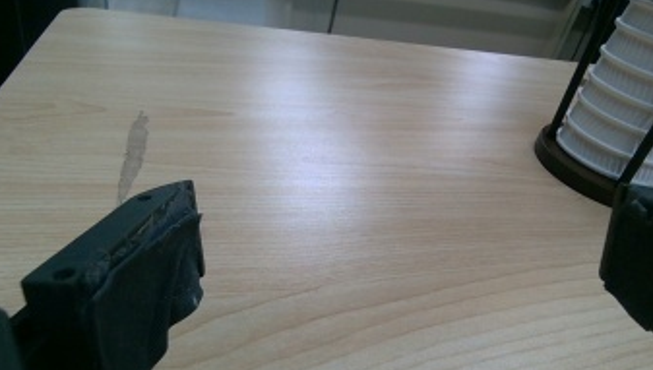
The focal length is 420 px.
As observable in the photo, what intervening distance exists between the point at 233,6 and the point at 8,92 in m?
2.85

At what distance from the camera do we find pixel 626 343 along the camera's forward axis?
166 millimetres

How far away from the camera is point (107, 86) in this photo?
0.28m

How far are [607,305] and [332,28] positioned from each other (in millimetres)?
1492

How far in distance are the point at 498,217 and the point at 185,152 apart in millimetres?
175

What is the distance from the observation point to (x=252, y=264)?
174 mm

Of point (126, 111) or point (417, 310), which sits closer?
point (417, 310)

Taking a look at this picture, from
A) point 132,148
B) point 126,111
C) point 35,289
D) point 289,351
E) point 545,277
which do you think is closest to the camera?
point 35,289

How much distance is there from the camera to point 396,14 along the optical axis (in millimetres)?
1557

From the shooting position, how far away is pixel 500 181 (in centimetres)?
26.0

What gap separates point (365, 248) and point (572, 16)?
6.387 ft

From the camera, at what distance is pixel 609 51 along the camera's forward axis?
0.821 feet

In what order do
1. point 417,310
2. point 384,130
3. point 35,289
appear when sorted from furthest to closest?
point 384,130, point 417,310, point 35,289

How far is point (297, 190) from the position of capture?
218 millimetres

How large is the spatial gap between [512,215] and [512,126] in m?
0.13

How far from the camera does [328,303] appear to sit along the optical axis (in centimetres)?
16.2

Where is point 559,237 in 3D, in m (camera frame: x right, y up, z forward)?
(0.128, -0.029, 0.220)

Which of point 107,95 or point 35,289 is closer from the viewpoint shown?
point 35,289

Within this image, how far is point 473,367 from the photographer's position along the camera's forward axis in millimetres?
147

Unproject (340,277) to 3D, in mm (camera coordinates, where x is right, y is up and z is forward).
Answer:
(6, -39, 174)

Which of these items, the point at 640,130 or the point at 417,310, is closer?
the point at 417,310

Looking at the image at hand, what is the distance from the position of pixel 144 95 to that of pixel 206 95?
3.8 cm

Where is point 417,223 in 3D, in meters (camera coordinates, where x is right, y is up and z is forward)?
(0.047, -0.020, 0.211)
